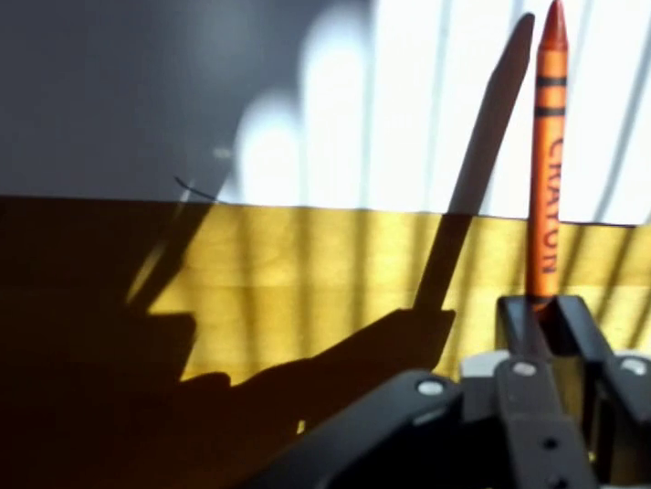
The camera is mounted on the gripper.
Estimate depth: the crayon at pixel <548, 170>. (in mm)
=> 147 mm
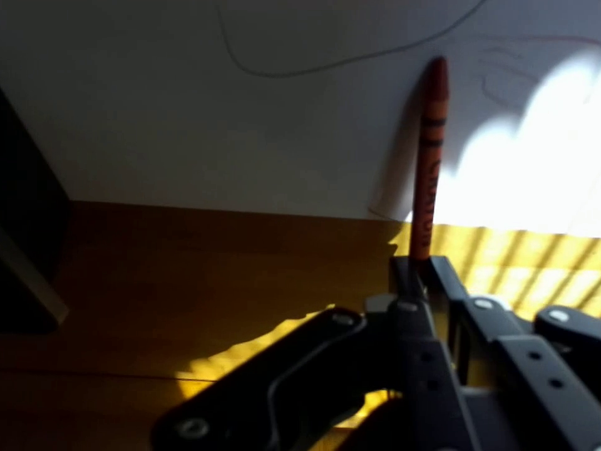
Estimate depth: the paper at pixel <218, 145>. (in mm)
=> 157 mm
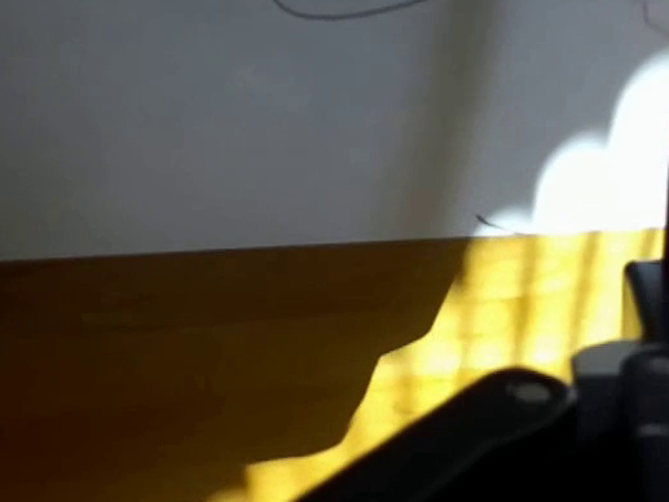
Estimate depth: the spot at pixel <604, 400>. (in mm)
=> 124 mm
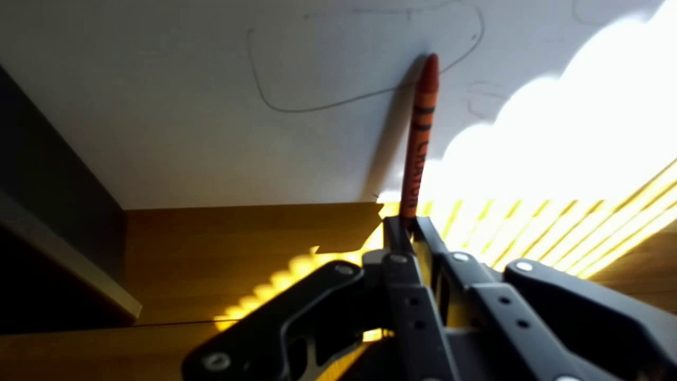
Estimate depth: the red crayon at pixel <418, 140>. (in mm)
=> 132 mm
